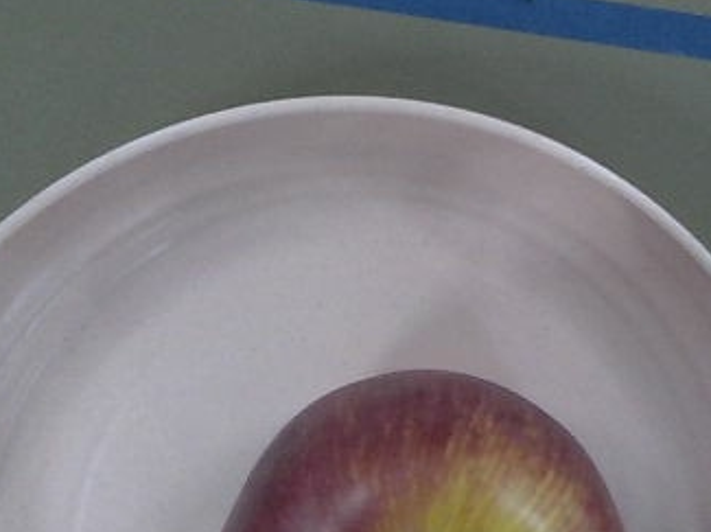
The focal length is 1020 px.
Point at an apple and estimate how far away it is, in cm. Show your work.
Pixel: (423, 528)
Edges: (235, 509), (615, 509)
Size in pixels = 615 - 235 = 380 px
Real size ≈ 6.8 cm
Distance = focal length × real size / size in pixels = 1020 × 6.8 / 380 = 18.3 cm
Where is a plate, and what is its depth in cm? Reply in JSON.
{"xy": [197, 320], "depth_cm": 21.8}
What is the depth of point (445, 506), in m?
0.168
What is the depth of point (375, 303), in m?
0.221
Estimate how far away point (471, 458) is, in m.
0.173
